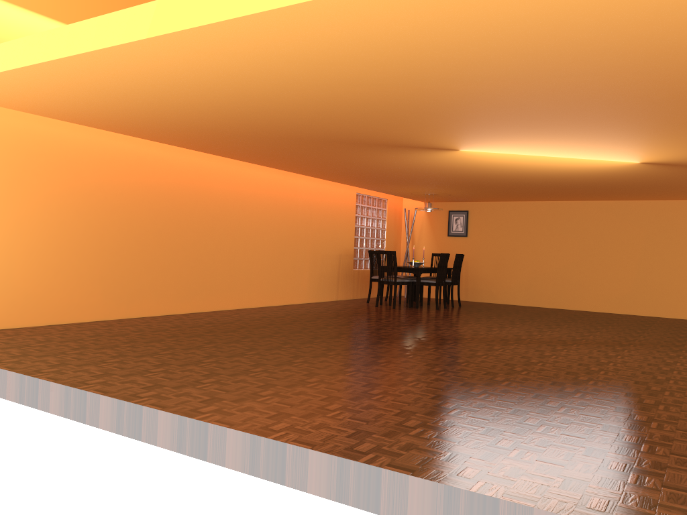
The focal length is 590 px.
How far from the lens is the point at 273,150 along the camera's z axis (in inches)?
229

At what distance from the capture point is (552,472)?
6.96ft

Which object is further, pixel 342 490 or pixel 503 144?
pixel 503 144

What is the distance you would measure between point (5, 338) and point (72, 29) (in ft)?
8.15

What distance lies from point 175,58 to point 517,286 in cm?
785

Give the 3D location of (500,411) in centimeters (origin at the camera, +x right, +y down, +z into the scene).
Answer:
(78, 76, 294)

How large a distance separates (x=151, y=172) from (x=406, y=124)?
297 cm

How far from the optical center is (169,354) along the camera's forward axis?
4.08m

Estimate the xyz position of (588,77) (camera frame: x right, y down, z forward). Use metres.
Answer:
(1.27, -0.93, 3.09)

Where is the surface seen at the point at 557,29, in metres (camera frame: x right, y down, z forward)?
(0.89, -0.95, 2.46)

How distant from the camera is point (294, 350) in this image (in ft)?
14.7

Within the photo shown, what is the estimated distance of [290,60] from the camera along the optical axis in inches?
119

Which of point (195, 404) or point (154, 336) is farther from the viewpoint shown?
point (154, 336)

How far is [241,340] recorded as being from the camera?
4.84 m

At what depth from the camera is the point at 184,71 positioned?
3.29m

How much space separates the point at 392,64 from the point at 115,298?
156 inches

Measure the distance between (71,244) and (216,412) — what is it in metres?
3.36

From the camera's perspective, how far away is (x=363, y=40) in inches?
106

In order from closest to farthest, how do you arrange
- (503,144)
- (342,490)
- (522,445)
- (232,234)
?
1. (342,490)
2. (522,445)
3. (503,144)
4. (232,234)

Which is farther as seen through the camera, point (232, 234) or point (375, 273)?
point (375, 273)

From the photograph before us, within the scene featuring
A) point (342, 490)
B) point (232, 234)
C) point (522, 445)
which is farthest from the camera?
point (232, 234)

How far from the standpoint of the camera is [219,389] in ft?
10.3

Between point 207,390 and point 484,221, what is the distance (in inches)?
307
